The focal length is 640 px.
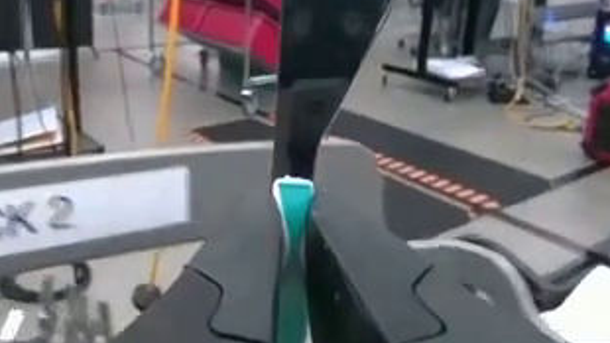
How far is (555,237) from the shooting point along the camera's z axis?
2339mm

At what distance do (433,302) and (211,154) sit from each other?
8.0cm

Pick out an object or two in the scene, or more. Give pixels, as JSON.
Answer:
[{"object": "teal-and-white handle", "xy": [292, 265]}]

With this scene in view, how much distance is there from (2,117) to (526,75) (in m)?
2.939

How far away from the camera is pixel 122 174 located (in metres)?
0.128

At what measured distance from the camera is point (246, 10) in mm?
3311

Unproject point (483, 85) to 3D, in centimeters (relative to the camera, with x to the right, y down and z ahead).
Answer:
(105.1, -52.0, 389.7)

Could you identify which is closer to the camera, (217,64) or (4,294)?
(4,294)

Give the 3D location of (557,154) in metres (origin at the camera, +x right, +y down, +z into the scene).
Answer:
(1.164, -0.087, 3.096)

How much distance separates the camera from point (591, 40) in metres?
4.430

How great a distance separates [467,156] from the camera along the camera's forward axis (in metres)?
3.004

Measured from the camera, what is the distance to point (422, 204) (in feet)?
8.277

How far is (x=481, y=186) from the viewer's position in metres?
2.710

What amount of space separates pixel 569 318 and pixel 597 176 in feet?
8.845

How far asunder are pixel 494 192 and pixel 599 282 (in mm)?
2282

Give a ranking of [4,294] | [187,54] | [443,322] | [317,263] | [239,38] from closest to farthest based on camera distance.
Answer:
1. [443,322]
2. [317,263]
3. [4,294]
4. [239,38]
5. [187,54]

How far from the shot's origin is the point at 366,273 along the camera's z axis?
0.252 feet

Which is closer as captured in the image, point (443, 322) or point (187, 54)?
point (443, 322)
